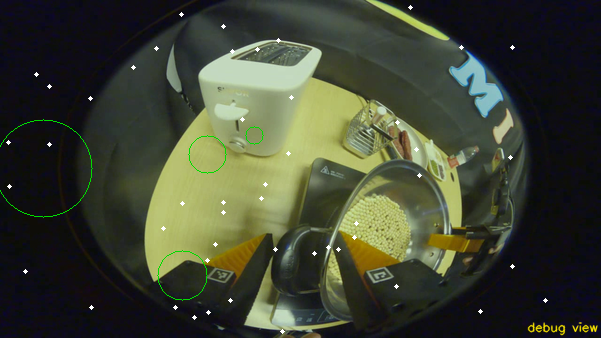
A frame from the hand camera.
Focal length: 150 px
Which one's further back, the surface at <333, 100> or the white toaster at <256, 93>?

The surface at <333, 100>

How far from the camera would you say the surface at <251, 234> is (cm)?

19.6 centimeters

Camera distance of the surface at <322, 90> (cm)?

38.7 centimeters

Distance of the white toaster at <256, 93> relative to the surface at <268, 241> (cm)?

16.0 centimeters

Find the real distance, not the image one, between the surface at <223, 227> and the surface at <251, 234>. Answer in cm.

4.5 centimeters

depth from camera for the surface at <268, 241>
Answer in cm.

12.8 centimeters

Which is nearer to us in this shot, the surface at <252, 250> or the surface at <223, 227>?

The surface at <252, 250>

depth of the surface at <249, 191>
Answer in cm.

22.4 centimeters

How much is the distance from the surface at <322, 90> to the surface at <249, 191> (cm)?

37.9 centimeters

